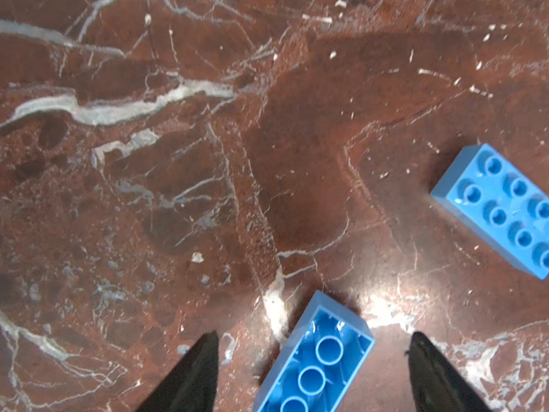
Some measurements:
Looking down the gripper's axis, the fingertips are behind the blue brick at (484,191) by 0.063 metres.
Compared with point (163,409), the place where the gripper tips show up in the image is higher.
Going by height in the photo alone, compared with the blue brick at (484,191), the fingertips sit lower.
